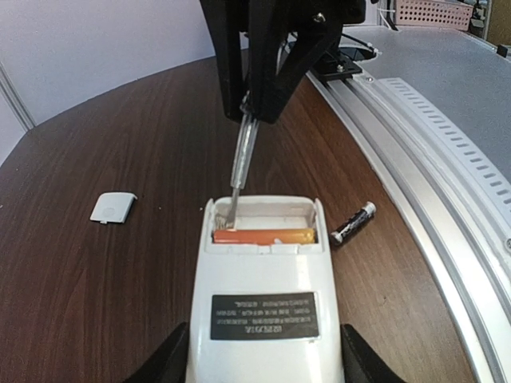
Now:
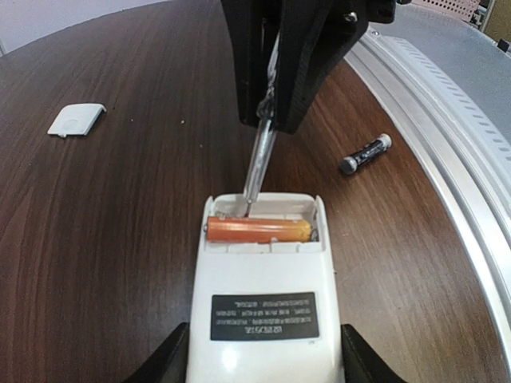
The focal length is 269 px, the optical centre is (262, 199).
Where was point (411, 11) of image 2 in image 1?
[405, 36]
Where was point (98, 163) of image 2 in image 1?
[138, 248]
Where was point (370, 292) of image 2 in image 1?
hidden
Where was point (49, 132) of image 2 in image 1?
[91, 218]
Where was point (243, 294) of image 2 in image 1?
moved
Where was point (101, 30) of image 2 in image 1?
[121, 105]
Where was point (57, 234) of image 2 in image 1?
[113, 307]
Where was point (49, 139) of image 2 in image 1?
[92, 224]
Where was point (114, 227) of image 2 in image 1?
[157, 302]
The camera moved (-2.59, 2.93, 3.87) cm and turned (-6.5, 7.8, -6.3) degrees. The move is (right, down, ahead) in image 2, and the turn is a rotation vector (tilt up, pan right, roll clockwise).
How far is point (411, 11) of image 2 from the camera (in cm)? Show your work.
Same point in image 1: (405, 36)
Lens distortion: too large to triangulate
Depth by eye ≈ 42.5 cm
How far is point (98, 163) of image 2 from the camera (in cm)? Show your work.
Same point in image 1: (138, 248)
Lens distortion: too large to triangulate
Depth by eye ≈ 15.5 cm
